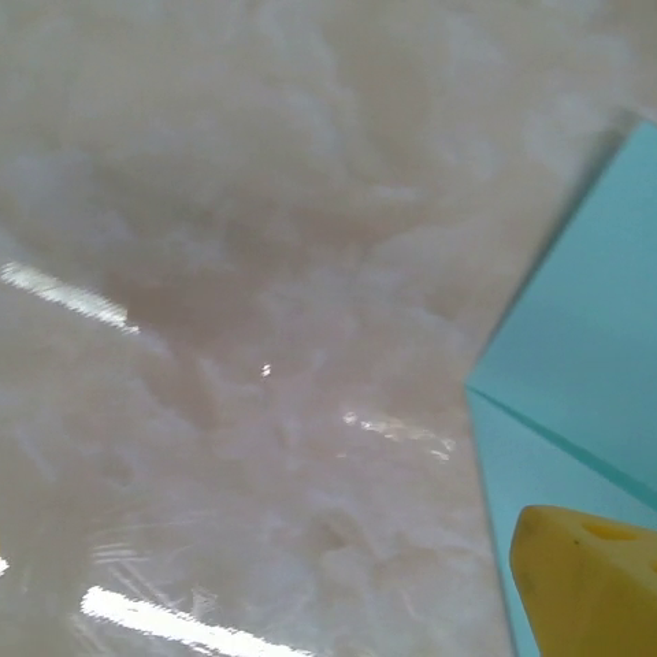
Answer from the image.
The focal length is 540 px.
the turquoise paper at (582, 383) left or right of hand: right
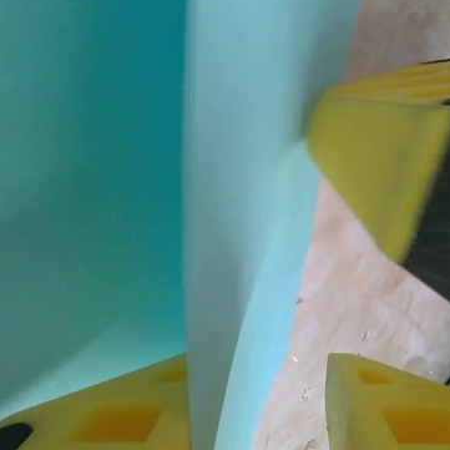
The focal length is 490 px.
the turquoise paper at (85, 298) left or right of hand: left
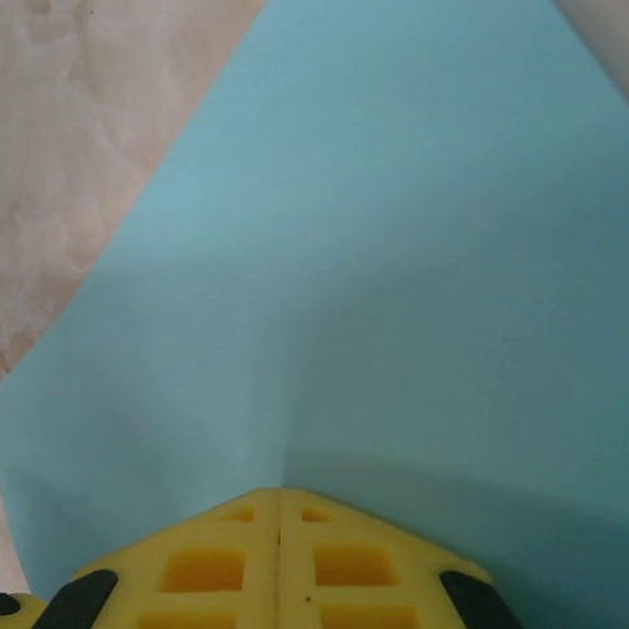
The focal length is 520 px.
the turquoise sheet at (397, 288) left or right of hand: right
